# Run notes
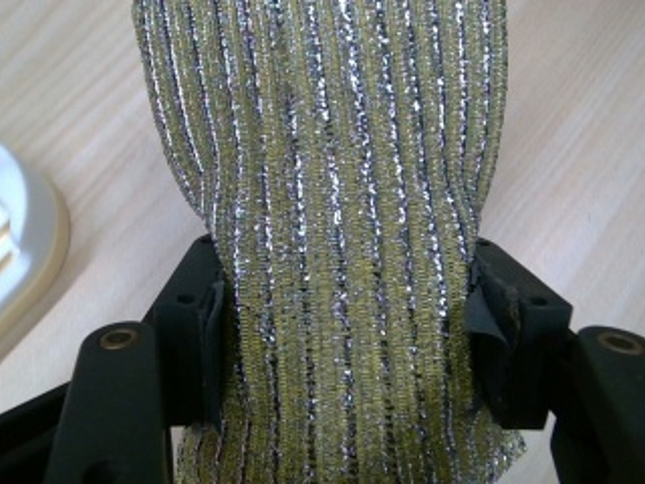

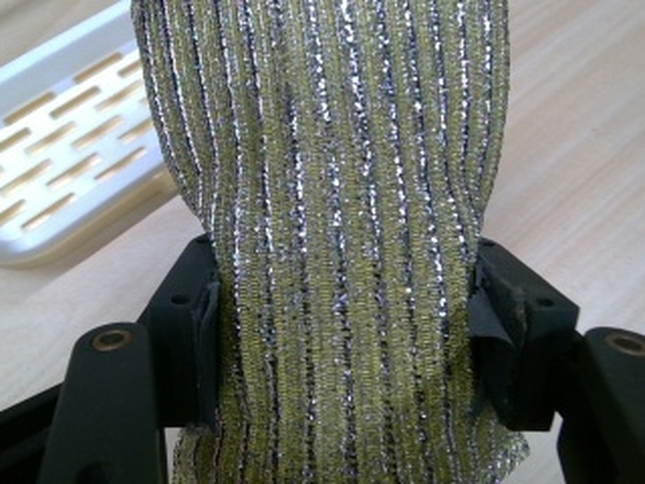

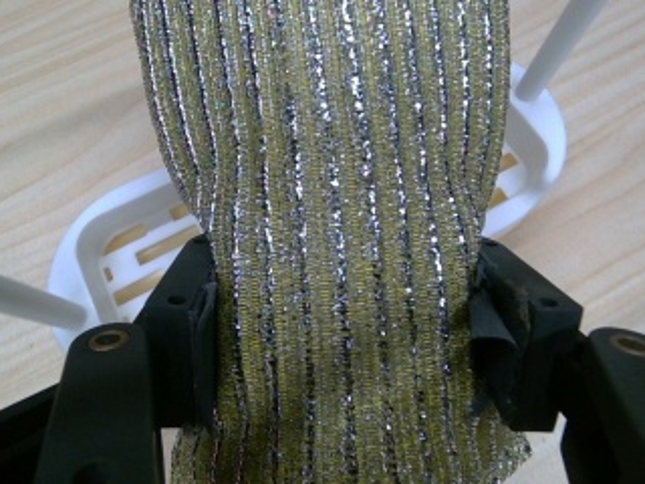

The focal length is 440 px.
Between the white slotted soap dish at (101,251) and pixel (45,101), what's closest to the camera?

the white slotted soap dish at (101,251)

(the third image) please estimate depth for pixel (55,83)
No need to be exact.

18 cm

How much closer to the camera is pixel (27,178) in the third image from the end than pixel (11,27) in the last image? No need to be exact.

4 cm

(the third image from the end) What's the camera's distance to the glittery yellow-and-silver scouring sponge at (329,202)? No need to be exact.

8 cm

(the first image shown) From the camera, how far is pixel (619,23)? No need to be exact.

20 cm

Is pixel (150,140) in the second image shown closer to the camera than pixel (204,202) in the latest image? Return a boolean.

false

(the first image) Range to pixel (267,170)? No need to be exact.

8 cm

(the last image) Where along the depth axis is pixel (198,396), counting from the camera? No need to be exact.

7 cm

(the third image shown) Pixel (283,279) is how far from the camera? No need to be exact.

8 cm

